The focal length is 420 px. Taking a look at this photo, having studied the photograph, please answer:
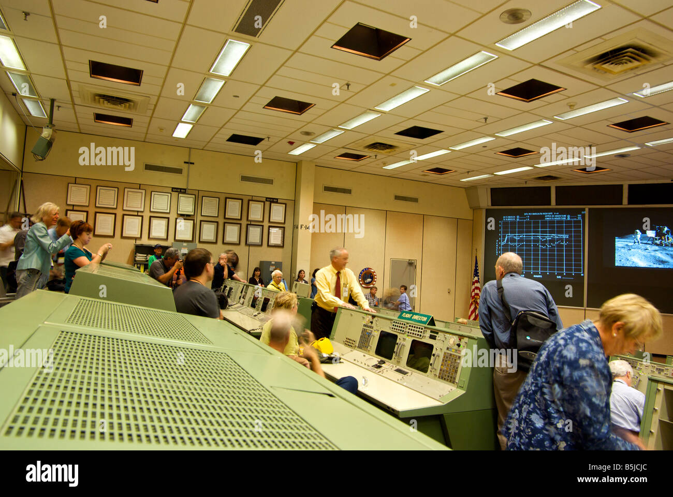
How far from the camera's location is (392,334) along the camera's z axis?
320 cm

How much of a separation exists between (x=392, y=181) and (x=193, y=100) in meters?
5.55

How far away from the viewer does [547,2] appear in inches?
134

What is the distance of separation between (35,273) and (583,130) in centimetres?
711

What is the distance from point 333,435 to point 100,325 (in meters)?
0.68

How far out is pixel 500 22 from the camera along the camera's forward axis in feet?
12.1

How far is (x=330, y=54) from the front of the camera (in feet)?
14.4

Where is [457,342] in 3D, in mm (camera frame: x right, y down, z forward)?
(773, 604, 2701)

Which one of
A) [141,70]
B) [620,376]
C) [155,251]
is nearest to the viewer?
[620,376]

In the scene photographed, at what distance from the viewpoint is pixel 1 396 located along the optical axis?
20.1 inches

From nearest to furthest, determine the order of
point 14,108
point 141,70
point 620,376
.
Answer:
1. point 620,376
2. point 141,70
3. point 14,108

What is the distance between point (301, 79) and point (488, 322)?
141 inches

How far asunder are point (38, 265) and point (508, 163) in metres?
7.88

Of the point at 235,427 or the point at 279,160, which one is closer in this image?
the point at 235,427

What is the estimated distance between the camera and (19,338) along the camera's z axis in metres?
0.76

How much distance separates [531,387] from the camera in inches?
61.5

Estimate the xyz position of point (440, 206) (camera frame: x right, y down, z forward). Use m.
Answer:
(2.69, -1.09, 10.91)

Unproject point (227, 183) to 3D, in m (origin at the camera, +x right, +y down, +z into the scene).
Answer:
(-2.20, -1.32, 8.54)

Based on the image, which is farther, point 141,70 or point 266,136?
point 266,136

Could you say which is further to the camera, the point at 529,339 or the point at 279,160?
the point at 279,160

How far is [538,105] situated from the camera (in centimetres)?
545

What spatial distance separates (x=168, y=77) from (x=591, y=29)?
453 cm

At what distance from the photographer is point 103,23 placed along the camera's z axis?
13.0 ft
